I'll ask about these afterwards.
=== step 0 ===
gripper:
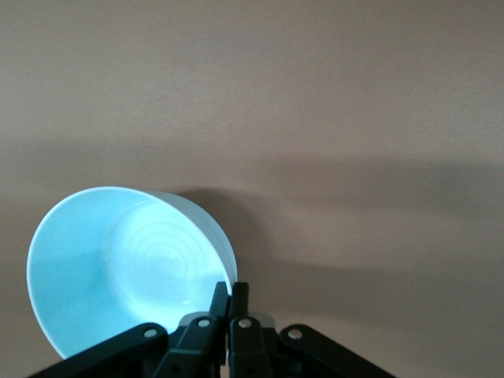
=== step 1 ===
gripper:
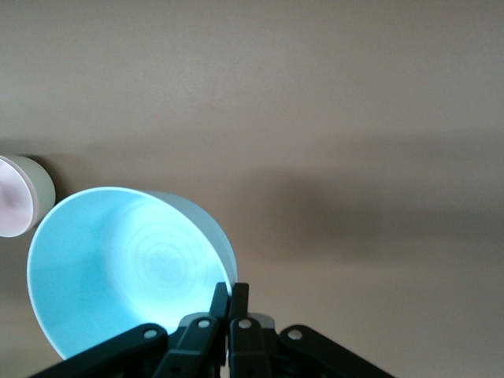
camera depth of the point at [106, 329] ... 0.18 m.
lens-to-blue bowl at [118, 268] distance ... 0.20 m.
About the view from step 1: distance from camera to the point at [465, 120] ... 0.33 m.
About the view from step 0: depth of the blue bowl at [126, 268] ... 0.20 m.
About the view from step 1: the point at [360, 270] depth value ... 0.40 m.
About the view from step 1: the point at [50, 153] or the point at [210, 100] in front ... The point at [210, 100].
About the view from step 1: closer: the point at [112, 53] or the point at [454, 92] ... The point at [454, 92].
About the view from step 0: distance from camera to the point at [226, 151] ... 0.20 m.
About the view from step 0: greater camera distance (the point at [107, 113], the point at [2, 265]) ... The point at [2, 265].
